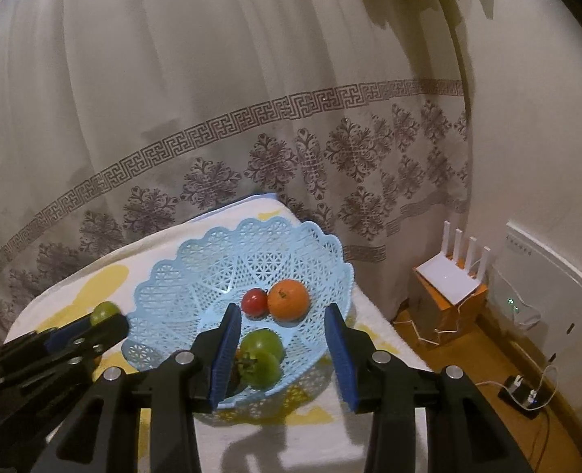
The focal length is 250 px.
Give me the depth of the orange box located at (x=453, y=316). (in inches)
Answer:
27.5 inches
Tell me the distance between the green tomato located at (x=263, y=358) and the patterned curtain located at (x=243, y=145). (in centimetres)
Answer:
47.0 centimetres
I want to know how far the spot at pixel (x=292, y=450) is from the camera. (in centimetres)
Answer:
12.1 centimetres
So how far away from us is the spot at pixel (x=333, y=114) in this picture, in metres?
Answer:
0.477 metres
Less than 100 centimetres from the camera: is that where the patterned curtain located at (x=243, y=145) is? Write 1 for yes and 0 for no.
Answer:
1
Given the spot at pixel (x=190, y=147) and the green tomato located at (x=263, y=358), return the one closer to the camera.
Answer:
the green tomato located at (x=263, y=358)
